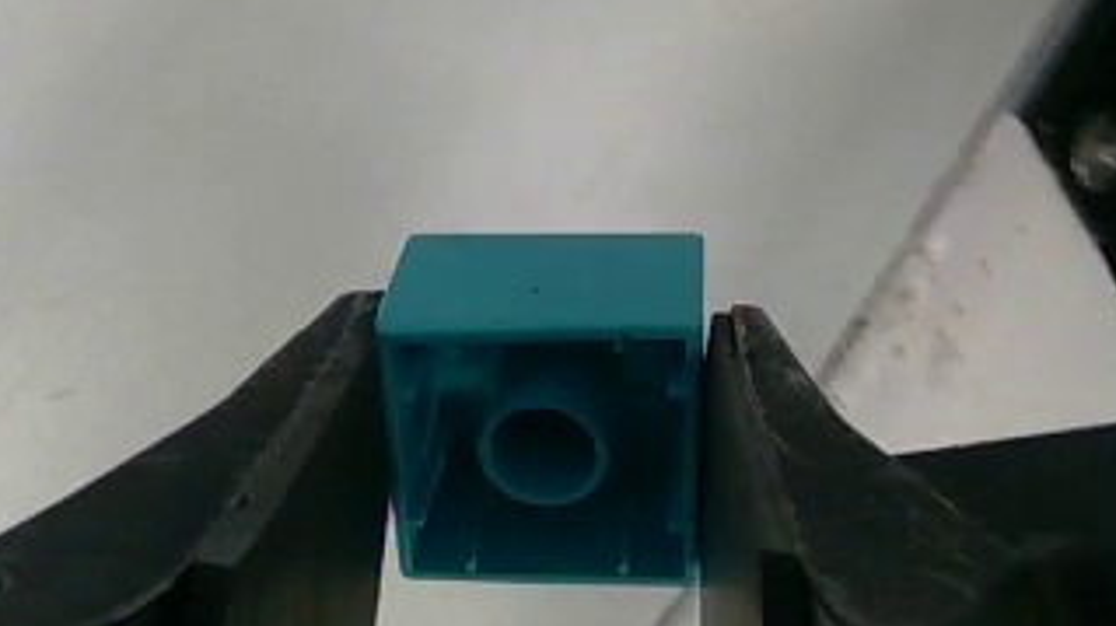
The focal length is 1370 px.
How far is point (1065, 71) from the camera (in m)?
0.463
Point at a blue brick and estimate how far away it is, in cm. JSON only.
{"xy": [544, 351], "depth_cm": 13.3}
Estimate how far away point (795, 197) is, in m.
0.403
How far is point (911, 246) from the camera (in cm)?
44.3
